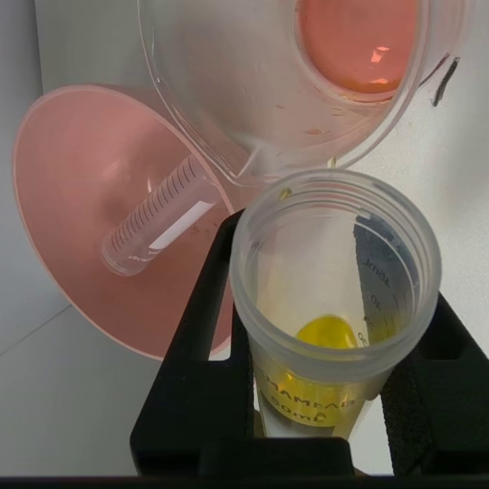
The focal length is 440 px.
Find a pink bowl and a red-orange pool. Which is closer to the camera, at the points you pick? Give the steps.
Pink bowl: pixel (71, 204), depth ~ 26.6 cm
Red-orange pool: pixel (360, 47), depth ~ 19.8 cm
Depths: 19.8 < 26.6
Answer: red-orange pool
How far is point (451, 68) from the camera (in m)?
0.189
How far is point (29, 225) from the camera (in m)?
0.251
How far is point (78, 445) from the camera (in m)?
0.524
